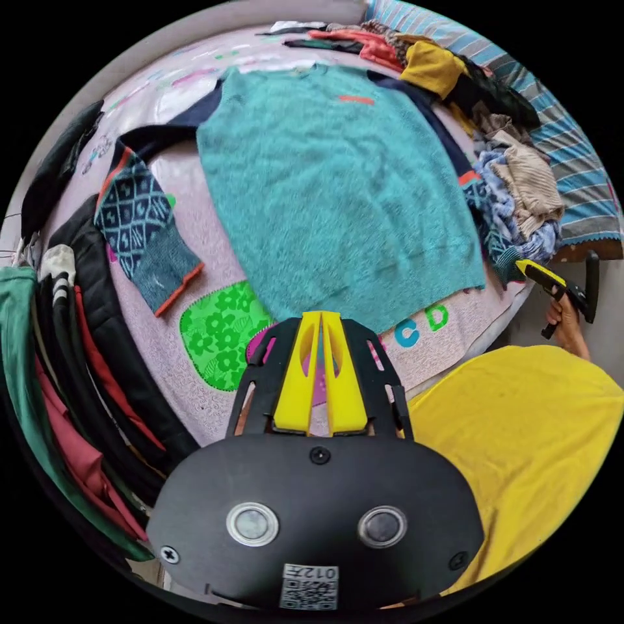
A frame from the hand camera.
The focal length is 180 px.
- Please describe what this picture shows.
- A fisheye view from a black and yellow gripper shows a knitted garment spread out on a pale patterned surface, with other clothing around it and a hand holding another device at the right.
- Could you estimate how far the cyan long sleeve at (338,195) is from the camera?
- roughly 0.245 metres
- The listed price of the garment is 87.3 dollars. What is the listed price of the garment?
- The listed price of the garment is 87.3 dollars.
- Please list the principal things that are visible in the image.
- Sweater, assorted clothes, striped fabric, patterned covering, grippers, hand
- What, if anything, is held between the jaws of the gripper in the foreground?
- Nothing appears to be held between the jaws of the foreground gripper.
